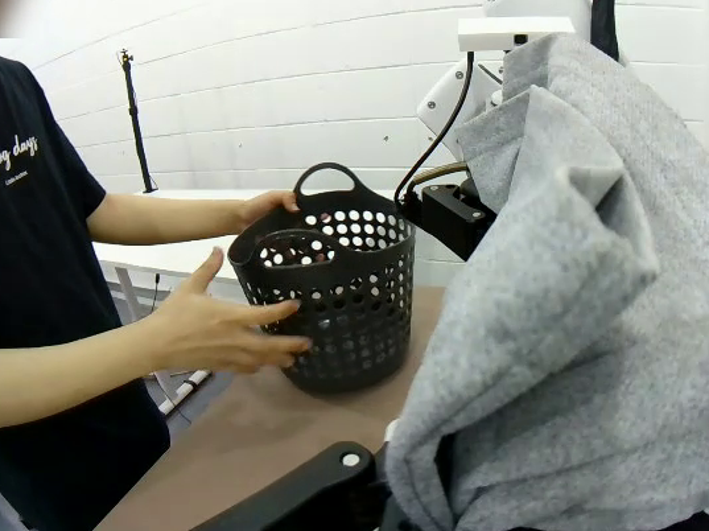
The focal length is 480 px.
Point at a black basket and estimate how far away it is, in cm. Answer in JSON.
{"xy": [289, 250], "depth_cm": 69.1}
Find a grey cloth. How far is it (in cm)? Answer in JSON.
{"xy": [571, 303], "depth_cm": 7.2}
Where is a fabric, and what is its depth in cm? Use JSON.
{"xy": [33, 289], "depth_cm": 42.9}
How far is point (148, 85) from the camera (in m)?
2.063
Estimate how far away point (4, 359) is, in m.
0.349
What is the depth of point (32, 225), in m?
0.445
